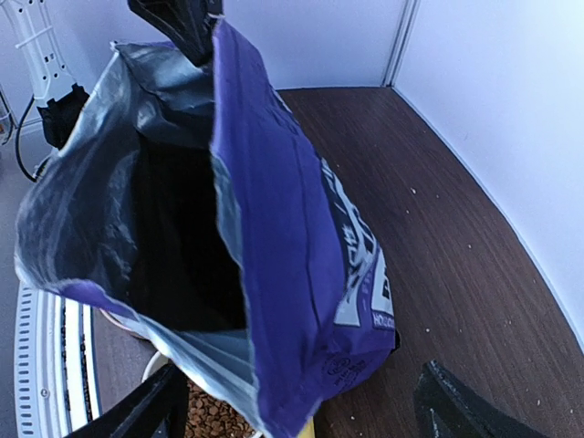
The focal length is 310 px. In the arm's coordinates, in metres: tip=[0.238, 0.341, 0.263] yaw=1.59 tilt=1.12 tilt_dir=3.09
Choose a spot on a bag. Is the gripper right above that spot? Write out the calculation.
Bag: at (248, 237)
Spot straight below the gripper: (268, 419)
Error right in the image ≈ -0.019 m
Error up in the image ≈ 0.030 m
Image right, in the arm's axes = (cos(yaw), sin(yaw)) = (cos(1.59), sin(1.59)) = (-0.019, 1.000)
Image up, in the arm's axes = (-sin(yaw), cos(yaw)) = (-1.000, -0.019)
Move = error right × image right + error up × image up = -0.019 × (-0.019, 1.000) + 0.030 × (-1.000, -0.019) = (-0.030, -0.020) m
New position = tip + move = (0.238, 0.341) + (-0.030, -0.020) = (0.208, 0.321) m
Distance to move = √((-0.030)² + (-0.020)²) = 0.036 m
Lined up (within 0.02 m)? 0.036 ≥ 0.02, so no
